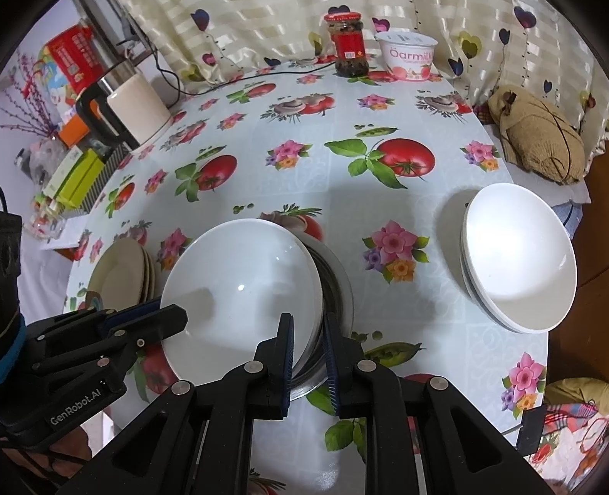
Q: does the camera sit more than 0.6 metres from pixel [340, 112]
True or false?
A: False
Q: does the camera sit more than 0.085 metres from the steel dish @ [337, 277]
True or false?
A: True
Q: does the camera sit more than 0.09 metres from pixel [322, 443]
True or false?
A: True
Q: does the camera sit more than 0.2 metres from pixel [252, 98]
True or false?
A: True
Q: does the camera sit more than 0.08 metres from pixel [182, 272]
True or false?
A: True
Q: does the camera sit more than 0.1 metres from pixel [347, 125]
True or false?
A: True
